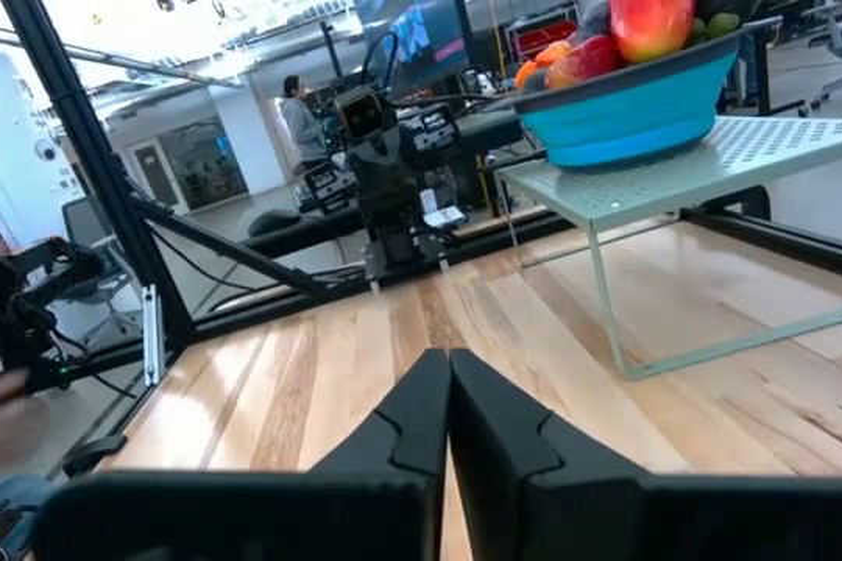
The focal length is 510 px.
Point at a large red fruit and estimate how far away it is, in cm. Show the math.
Location: (650, 22)
Edge pixels: (612, 31), (689, 31)
Span in pixels = 689 - 612 = 77 px
Real span ≈ 5.4 cm
Distance from the camera = focal length · real span / span in pixels = 510 · 5.4 / 77 = 35.8 cm
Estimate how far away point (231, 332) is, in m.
0.77
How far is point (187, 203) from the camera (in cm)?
404.9
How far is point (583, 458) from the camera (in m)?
0.06
